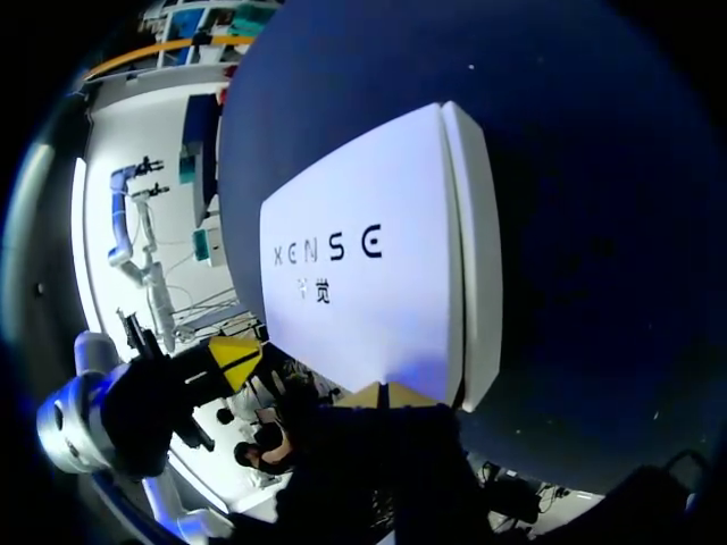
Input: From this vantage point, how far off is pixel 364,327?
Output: 4.4 inches
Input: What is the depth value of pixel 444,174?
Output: 3.0 inches
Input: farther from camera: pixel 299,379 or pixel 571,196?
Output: pixel 299,379
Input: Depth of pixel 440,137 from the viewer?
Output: 2.9 inches
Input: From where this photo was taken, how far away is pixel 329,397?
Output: 86.5 inches
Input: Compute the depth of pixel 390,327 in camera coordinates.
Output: 4.0 inches
